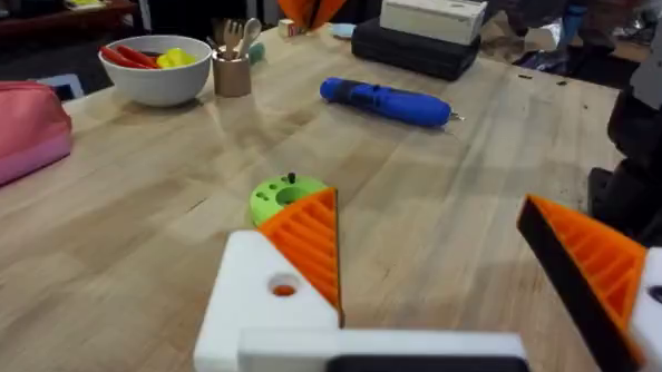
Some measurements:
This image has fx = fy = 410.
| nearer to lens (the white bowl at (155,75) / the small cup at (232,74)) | the white bowl |
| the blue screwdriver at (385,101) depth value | 610 millimeters |
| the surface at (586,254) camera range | 166 millimeters |
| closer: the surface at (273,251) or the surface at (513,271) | the surface at (273,251) |
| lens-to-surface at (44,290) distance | 334 millimeters |
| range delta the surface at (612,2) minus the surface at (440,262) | 1126 millimeters |
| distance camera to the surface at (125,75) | 541 millimeters |
